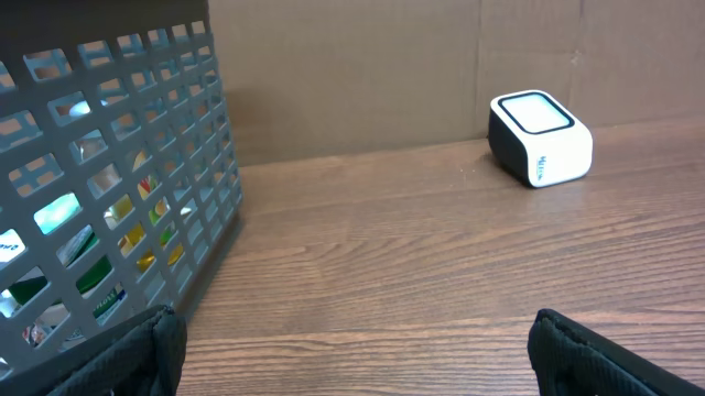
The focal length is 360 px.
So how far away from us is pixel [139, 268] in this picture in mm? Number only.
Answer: 259
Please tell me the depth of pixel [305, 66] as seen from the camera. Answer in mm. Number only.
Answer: 566
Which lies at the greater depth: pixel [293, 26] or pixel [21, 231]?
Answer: pixel [293, 26]
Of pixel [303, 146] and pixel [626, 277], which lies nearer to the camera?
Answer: pixel [626, 277]
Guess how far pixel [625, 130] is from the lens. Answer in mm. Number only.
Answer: 555
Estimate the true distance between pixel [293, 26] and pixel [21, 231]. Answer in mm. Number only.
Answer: 465
